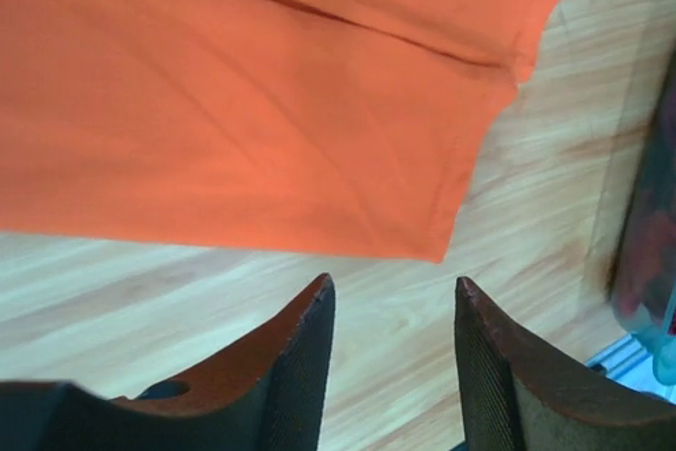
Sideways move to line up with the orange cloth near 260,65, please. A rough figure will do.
From here, 2 in left.

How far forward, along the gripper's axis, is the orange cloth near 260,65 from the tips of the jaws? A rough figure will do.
5 in ahead.

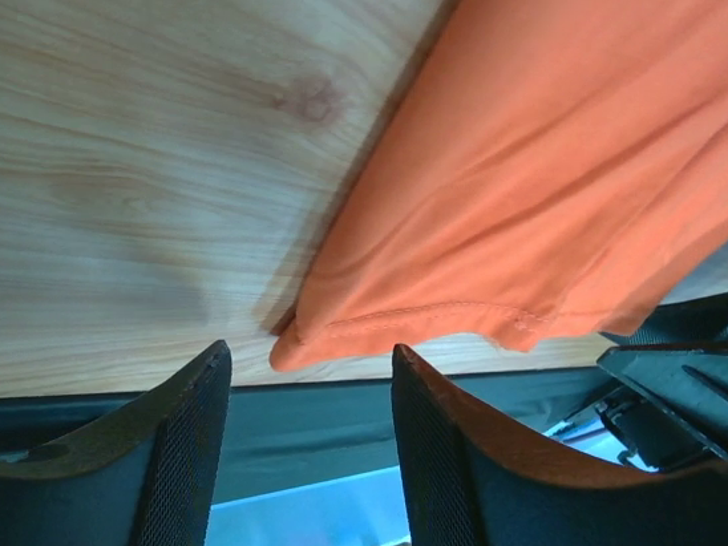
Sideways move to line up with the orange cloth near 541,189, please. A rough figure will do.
From here, 3 in right.

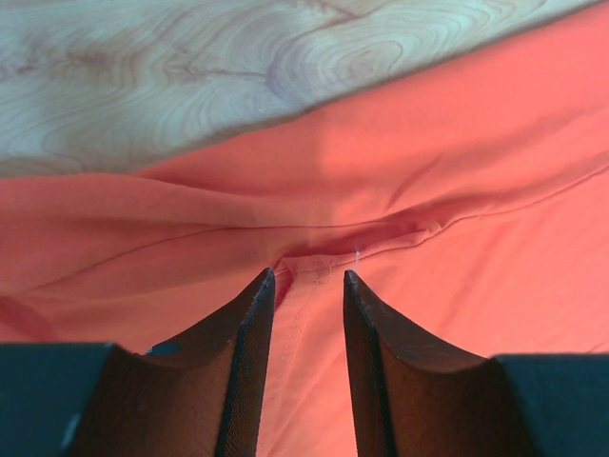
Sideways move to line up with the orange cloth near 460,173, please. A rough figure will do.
From here, 3 in right.

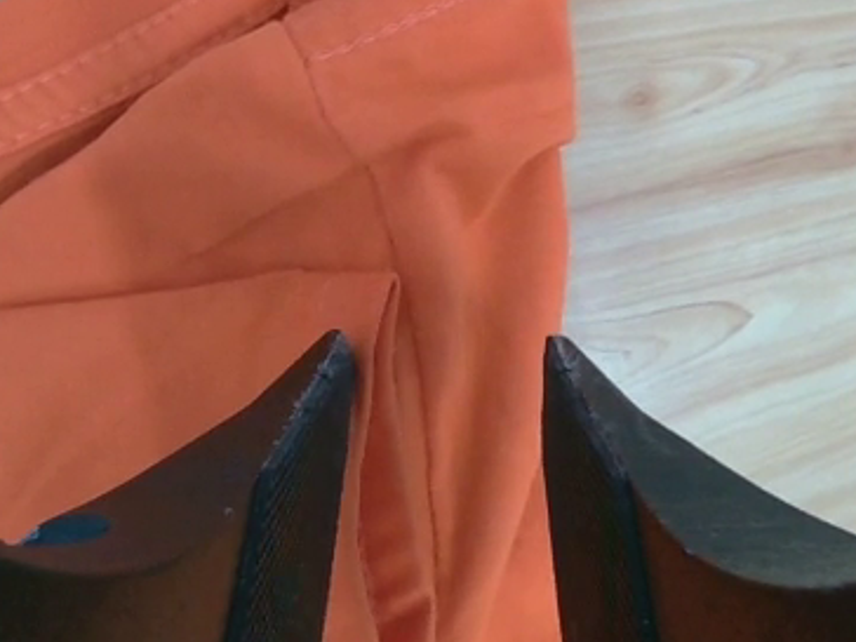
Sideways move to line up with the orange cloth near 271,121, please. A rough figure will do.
From here, 1 in left.

